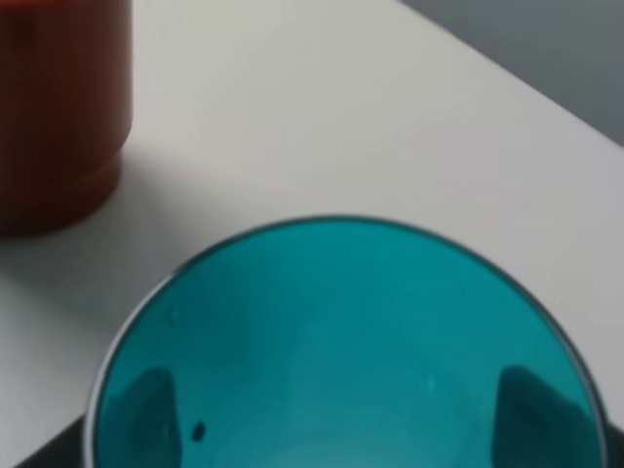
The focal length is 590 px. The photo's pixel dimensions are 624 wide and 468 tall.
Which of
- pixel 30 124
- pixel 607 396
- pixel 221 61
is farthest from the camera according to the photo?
pixel 221 61

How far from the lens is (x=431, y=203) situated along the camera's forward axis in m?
0.268

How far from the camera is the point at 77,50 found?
16.1 centimetres

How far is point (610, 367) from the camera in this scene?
23.2cm

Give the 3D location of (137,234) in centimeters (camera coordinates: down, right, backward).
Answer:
(0.0, -6.6, -22.2)

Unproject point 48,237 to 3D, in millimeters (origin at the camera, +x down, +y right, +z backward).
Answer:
(1, -94, -212)

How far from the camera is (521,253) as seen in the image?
260 millimetres

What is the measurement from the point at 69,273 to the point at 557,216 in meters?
0.212

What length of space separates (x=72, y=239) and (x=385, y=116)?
16.1 centimetres

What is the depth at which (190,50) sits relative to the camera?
0.299 metres

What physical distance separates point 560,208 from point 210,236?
167mm

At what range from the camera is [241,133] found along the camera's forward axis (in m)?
0.269

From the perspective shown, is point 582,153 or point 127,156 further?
point 582,153

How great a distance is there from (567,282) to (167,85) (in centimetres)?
19.9

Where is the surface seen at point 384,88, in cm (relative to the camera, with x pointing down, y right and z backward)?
(-7.8, 3.7, -31.4)

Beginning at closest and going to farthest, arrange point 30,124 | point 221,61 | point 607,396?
point 30,124 < point 607,396 < point 221,61

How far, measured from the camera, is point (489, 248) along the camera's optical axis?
0.846ft

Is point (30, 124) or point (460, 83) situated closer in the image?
point (30, 124)

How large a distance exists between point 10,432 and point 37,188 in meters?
0.073

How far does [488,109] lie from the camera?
0.321m

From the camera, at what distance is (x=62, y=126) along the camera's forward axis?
0.578ft

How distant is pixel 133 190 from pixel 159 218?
0.017 metres
